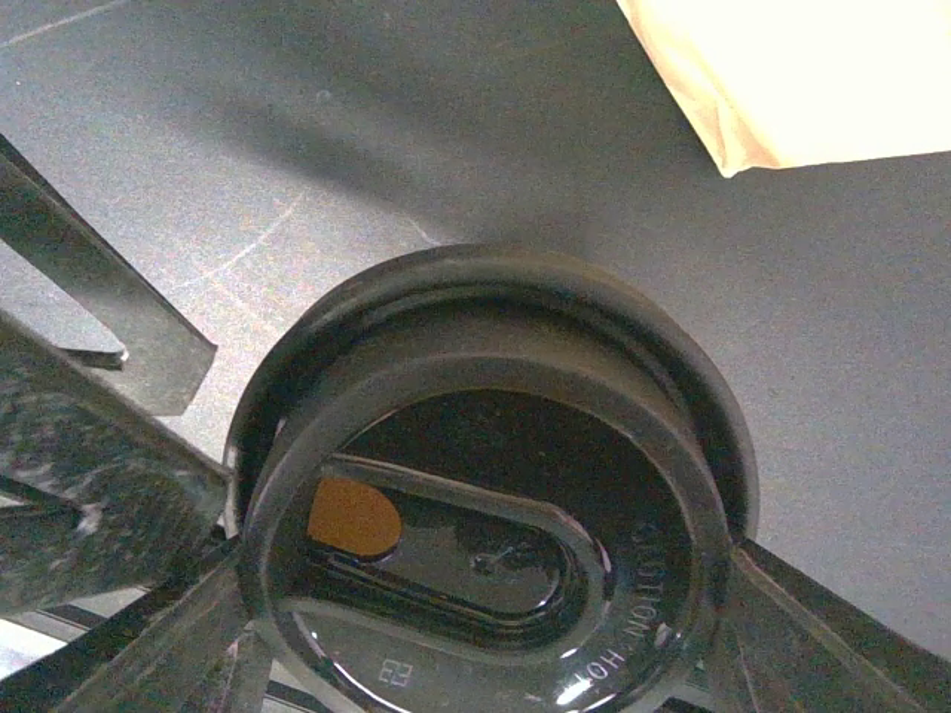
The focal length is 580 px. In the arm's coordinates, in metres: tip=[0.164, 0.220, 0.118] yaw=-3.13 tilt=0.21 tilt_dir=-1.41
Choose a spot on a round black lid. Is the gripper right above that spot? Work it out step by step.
Round black lid: pixel (491, 490)
Spot straight below the gripper: (486, 560)
Gap right in the image: about 0.001 m
Gap up in the image: about 0.017 m
Image right, in the arm's axes = (cos(yaw), sin(yaw)) = (cos(-3.13), sin(-3.13)) = (-1.000, -0.012)
Image up, in the arm's axes = (-sin(yaw), cos(yaw)) = (0.012, -1.000)
Move = gap right * image right + gap up * image up = 0.001 * (-1.000, -0.012) + 0.017 * (0.012, -1.000) = (-0.001, -0.017) m
New position = tip + move = (0.164, 0.220) + (-0.001, -0.017) = (0.163, 0.203) m
Length of the move = sqrt((-0.001)^2 + (-0.017)^2) = 0.017 m
Lined up (within 0.02 m)? 0.017 < 0.02, so yes
